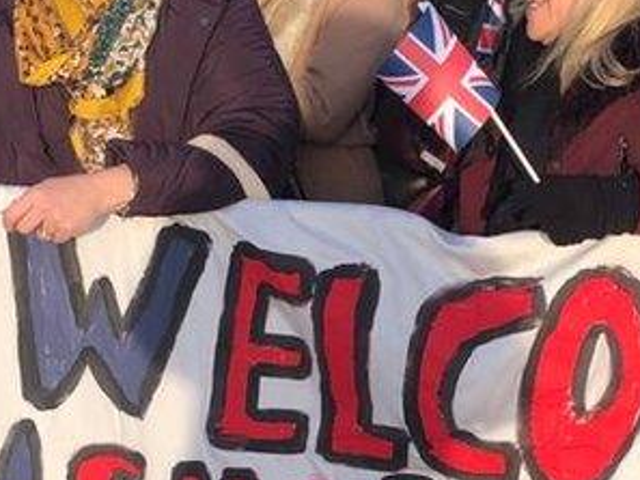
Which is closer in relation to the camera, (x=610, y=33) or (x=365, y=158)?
(x=610, y=33)

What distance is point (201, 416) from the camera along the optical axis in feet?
10.4

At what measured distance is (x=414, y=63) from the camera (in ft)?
9.94

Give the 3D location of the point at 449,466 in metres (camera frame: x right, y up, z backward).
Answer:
(0.24, -0.41, -3.01)

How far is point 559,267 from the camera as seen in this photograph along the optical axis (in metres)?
2.95

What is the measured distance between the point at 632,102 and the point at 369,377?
0.71m

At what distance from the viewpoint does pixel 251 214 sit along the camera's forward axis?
3.13 meters

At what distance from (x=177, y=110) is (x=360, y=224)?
0.48 m

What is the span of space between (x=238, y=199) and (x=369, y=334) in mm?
366

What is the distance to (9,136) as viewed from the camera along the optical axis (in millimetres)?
3436

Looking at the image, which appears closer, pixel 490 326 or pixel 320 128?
pixel 490 326

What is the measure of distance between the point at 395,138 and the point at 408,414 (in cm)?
117

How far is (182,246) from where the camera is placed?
317 cm

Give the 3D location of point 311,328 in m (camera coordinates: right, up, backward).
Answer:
(-0.02, -0.16, -3.10)

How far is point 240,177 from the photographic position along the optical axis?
316 centimetres

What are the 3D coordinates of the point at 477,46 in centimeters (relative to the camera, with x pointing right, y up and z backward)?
(43, 52, -447)

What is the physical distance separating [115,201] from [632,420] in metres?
1.00

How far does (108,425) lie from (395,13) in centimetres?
126

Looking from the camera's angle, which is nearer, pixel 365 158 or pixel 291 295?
pixel 291 295

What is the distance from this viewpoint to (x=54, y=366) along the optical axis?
3.26m

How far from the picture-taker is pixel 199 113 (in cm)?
328
